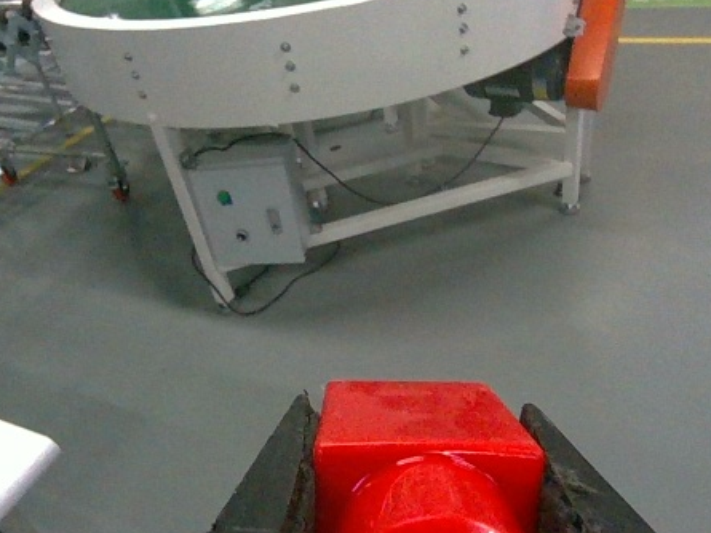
Is it the case that pixel (x=119, y=82) lies farther from the camera than the red block at (x=427, y=508)? (yes/no)
Answer:
Yes
What's the distance from my viewpoint to pixel (x=448, y=64), in meters? Number only.
Answer:
1.41
Can you tell if pixel (x=282, y=61) is closer to the camera than pixel (x=334, y=460)? (yes/no)
Answer:
No
Which one is closer to the lens, pixel (x=512, y=88) or pixel (x=438, y=74), in this image?
Answer:
pixel (x=438, y=74)
Does the gap between the lens and pixel (x=146, y=45) exceed 0.7 meters? (yes/no)
Answer:
Yes
What is the direct line distance between the red block at (x=427, y=508) and pixel (x=512, y=88), in meters? Number only.
Answer:
1.77
